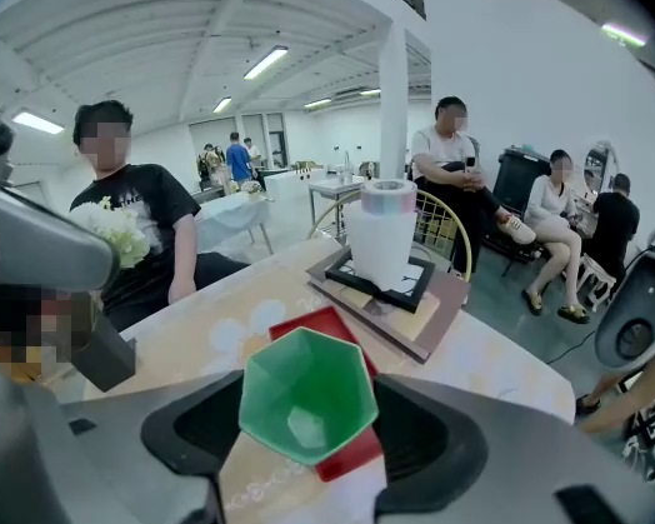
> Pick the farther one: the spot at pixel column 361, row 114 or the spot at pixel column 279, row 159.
The spot at pixel column 279, row 159
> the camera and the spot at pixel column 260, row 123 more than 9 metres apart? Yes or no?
No
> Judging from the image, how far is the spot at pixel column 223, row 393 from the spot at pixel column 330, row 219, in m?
2.59 metres
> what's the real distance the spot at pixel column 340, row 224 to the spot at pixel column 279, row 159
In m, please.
4.43 metres
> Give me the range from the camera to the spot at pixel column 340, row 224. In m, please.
1.92 metres
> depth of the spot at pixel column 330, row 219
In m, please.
2.57 metres
